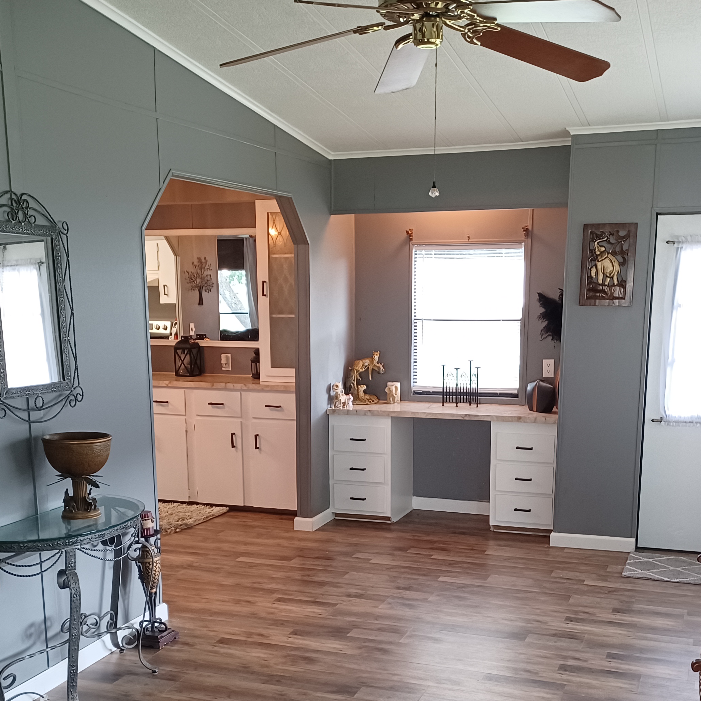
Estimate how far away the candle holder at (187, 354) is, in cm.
723.7
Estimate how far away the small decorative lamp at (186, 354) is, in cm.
723.7
